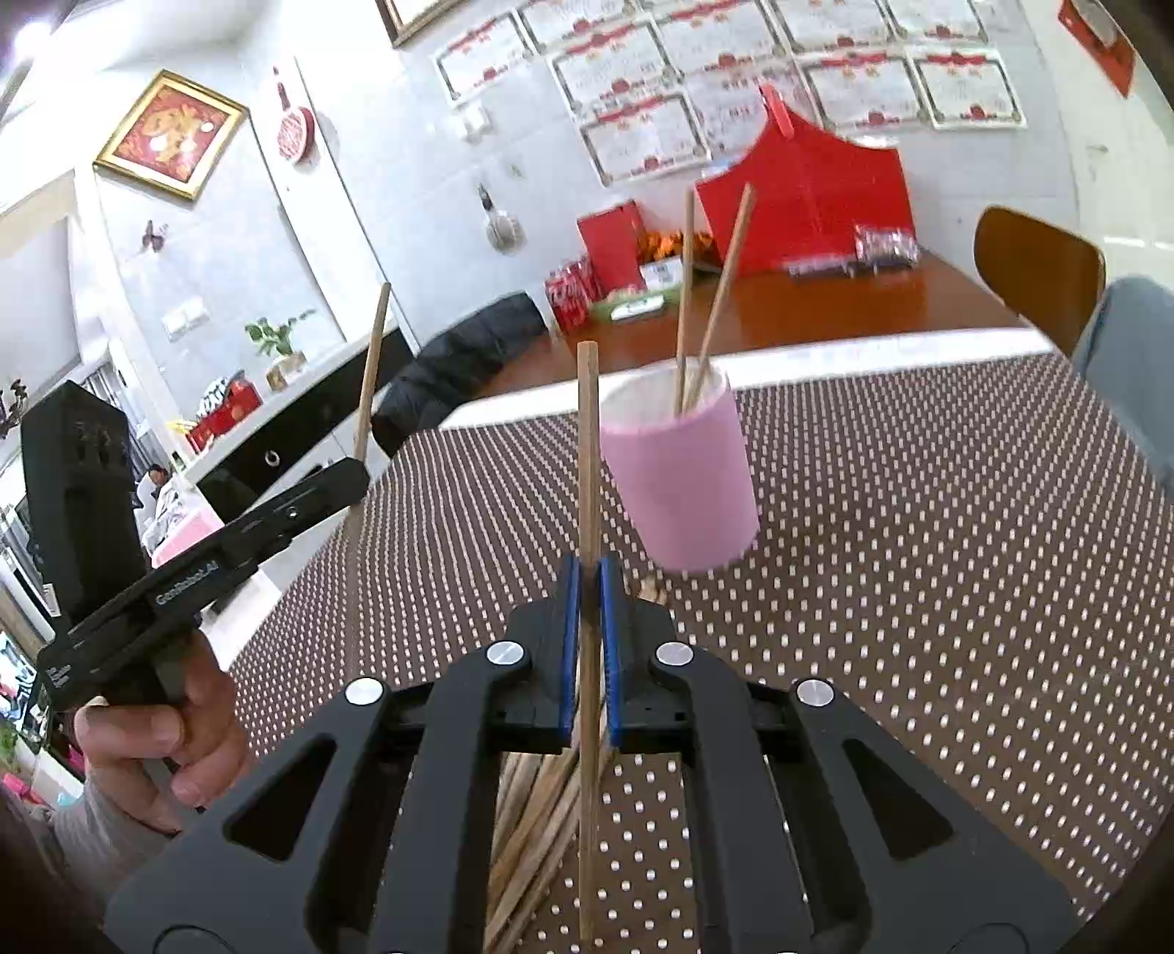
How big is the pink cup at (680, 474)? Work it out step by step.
True size ~ 13.1 cm
Edges: (652, 368), (705, 569)
Apparent size = sqrt((705 - 652)**2 + (569 - 368)**2) = 208 px
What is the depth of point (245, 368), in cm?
111.6
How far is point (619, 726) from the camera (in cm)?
6.5
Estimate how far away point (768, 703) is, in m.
0.069
